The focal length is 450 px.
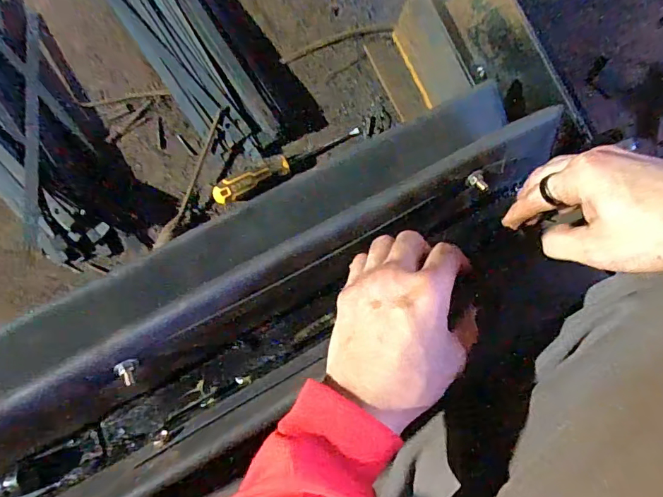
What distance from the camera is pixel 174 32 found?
2.018 feet

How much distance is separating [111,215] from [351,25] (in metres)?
0.429

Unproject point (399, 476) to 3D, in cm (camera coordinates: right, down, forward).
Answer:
(6.4, 21.2, 42.2)

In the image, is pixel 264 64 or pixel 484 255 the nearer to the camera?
pixel 484 255

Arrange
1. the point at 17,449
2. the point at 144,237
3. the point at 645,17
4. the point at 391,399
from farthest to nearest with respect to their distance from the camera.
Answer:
the point at 645,17, the point at 144,237, the point at 17,449, the point at 391,399

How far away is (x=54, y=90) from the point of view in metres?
0.593

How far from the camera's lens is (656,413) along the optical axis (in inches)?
10.03

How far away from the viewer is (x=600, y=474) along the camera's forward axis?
0.265 metres

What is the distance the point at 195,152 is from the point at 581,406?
1.739 feet

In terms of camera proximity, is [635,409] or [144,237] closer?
[635,409]

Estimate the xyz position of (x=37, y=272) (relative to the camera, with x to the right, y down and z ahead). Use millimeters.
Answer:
(-371, 31, 573)

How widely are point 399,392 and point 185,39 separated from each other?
0.565 metres

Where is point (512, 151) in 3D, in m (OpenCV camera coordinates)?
(0.141, -0.075, 0.352)

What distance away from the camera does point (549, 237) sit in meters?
0.292

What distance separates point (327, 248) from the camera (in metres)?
0.332

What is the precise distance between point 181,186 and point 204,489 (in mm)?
386

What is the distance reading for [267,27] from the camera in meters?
0.645

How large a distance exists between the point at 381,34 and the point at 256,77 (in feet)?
0.661

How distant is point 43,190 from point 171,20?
0.922 ft

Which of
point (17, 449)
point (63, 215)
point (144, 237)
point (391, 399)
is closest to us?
point (391, 399)

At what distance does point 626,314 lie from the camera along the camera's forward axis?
27.5 centimetres

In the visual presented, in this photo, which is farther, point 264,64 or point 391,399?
point 264,64

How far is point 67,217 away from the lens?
530mm
